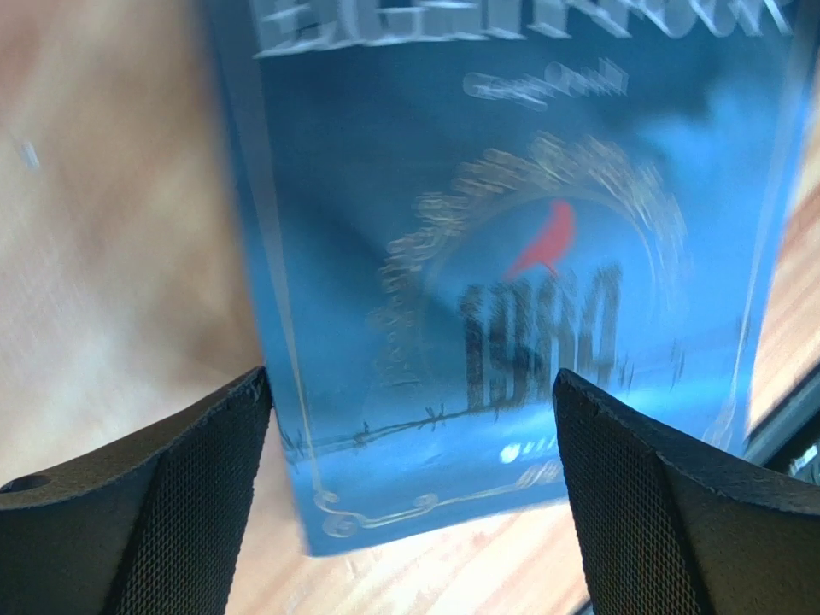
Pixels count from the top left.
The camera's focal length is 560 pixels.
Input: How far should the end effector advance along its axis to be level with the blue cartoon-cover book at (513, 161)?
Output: about 3.1 cm
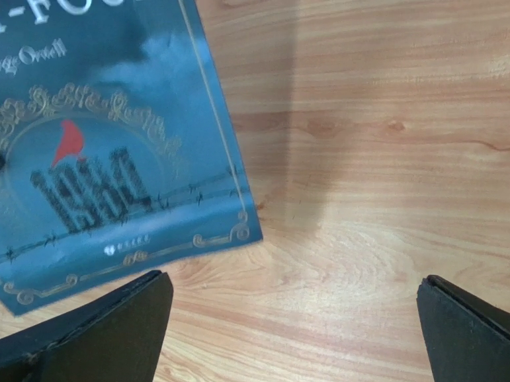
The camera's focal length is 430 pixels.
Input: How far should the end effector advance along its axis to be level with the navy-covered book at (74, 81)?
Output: about 7.1 cm
